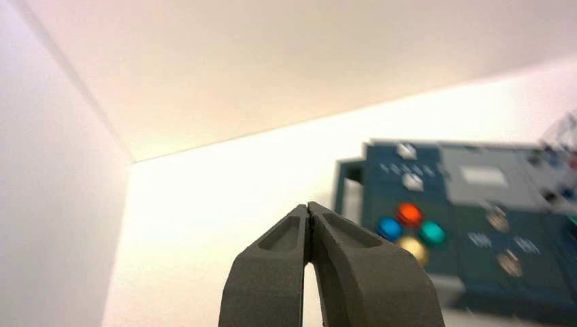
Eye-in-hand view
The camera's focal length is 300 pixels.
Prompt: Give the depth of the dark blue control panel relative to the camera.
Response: About 342 millimetres

